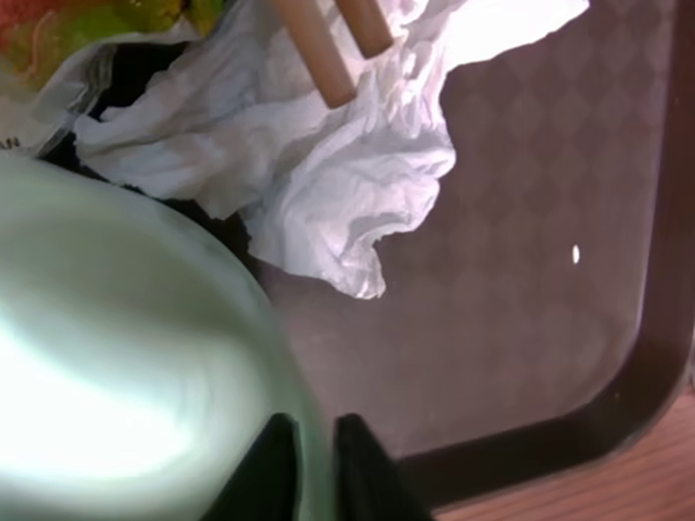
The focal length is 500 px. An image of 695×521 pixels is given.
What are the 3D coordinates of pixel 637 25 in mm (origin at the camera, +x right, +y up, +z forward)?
(91, 74, 163)

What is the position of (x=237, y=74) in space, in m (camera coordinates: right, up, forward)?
(-0.024, 0.041, 0.107)

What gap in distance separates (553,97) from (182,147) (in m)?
0.116

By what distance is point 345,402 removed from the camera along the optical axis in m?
0.161

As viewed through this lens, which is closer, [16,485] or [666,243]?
[16,485]

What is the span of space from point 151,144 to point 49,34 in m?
0.030

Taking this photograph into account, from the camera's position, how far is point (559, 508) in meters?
0.208

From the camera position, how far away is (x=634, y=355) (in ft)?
0.640

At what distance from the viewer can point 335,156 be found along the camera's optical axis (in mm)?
115

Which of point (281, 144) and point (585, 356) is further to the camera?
point (585, 356)

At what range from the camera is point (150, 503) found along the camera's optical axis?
12.5 centimetres

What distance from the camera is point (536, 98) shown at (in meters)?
0.157

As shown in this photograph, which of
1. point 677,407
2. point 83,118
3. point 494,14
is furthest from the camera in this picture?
point 677,407

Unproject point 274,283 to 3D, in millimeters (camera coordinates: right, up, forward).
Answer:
(-21, -7, 143)

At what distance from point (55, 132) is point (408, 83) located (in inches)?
3.15

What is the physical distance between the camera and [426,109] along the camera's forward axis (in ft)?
0.395

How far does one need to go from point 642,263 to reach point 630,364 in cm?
3.9

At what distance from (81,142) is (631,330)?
0.640ft

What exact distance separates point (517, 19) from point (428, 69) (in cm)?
3.6

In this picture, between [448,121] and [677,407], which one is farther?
[677,407]

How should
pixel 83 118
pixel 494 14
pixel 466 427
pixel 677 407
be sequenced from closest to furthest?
1. pixel 83 118
2. pixel 494 14
3. pixel 466 427
4. pixel 677 407

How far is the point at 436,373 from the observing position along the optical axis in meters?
0.170

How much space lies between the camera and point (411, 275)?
0.517ft
